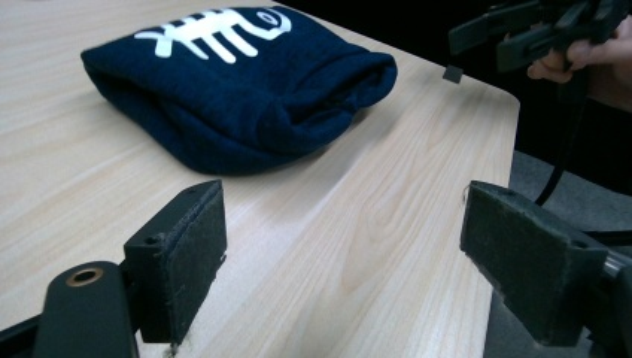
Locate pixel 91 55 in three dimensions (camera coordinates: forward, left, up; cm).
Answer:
(20.4, 14.3, 7.8)

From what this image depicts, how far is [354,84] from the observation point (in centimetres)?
25.5

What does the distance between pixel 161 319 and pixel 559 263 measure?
0.083 m

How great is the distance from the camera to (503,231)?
8.1 centimetres

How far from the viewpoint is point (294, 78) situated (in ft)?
0.784

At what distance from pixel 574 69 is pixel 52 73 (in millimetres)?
448

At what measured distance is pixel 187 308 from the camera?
73mm

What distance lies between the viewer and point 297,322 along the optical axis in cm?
14.7

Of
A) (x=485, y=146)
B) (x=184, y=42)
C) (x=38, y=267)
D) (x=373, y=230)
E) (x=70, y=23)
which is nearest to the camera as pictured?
(x=38, y=267)

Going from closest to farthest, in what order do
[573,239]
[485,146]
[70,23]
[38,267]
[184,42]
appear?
1. [573,239]
2. [38,267]
3. [184,42]
4. [485,146]
5. [70,23]

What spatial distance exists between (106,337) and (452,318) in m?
0.159

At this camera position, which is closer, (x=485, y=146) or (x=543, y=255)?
(x=543, y=255)

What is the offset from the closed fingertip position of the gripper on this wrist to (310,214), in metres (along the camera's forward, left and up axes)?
(0.082, 0.013, -0.013)

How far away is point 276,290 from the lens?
157mm

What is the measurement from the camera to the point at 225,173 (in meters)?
0.206

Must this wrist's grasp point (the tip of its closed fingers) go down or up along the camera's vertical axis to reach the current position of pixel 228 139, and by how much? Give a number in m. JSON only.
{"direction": "up", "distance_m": 0.031}

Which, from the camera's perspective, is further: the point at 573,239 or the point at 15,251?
the point at 15,251

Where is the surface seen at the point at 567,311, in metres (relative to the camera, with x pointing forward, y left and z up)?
(0.067, -0.052, -0.027)

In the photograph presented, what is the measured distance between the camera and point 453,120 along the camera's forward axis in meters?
0.317

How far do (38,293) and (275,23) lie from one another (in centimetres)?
25.4

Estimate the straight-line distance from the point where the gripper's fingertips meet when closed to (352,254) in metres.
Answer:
0.075

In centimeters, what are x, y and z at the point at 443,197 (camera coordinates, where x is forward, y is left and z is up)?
(22.9, -9.0, -1.3)

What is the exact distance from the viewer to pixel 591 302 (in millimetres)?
64

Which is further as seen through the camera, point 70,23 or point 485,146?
point 70,23

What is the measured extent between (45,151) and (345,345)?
203mm

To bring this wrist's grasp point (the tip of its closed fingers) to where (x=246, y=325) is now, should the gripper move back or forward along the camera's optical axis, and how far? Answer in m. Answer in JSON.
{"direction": "forward", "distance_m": 0.028}

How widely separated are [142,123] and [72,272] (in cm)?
17.8
